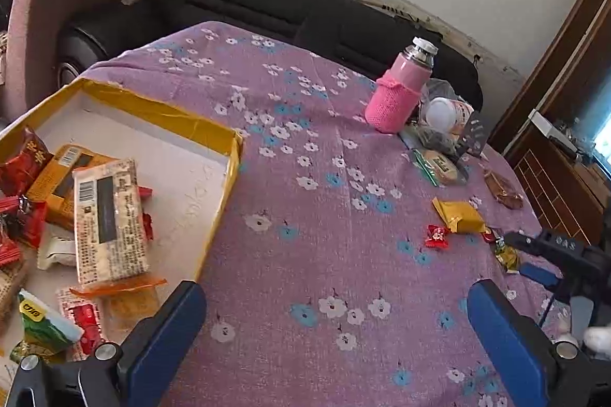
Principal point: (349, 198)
Could you estimate the x, y, z coordinates of the pink-sleeved bottle relative to the camera? I'd like them in inches, and the axes are x right, y down, z forward. Answer: (4.2, -6.4, 21.3)
Write the position of the small candy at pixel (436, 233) relative to the camera as x, y, z, in inches, using the axes x right, y down, z forward. Answer: (5.3, 2.3, 16.1)
